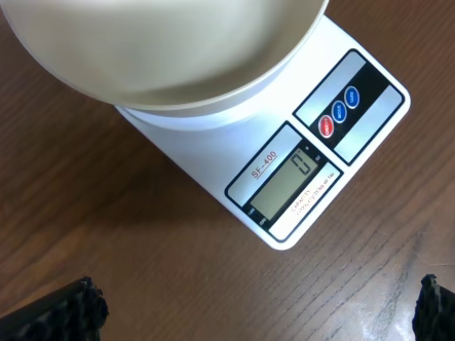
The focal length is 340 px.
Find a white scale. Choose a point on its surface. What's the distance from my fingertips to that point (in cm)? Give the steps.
Where the fingertips would meet: pixel (259, 303), depth ≈ 9.5 cm
White scale: pixel (274, 158), depth ≈ 23.4 cm
Ahead = object depth − fingertip depth = 23.4 − 9.5 = 13.9 cm
Right of the fingertips ≈ 0.9 cm
Down from the fingertips ≈ -5.2 cm
Total distance = √(ahead² + right² + down²) = √(13.9² + 0.9² + (-5.2)²) = 14.9 cm
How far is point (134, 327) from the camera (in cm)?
23.9
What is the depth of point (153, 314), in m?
0.240
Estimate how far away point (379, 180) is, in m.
0.253
